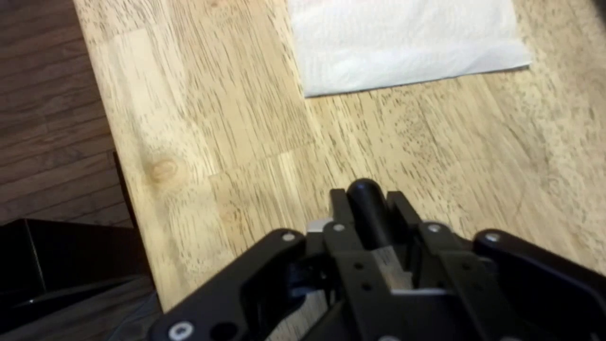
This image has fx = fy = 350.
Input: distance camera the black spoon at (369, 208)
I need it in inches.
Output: about 6.1 inches
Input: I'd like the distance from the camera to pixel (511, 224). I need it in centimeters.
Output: about 19.3 centimeters
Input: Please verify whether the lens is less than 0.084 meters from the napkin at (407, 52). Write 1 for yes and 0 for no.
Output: 0
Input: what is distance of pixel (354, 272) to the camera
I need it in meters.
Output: about 0.095 meters
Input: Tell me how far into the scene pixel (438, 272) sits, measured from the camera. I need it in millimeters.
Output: about 101 millimeters
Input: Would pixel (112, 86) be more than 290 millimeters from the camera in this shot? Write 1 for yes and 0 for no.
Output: 0
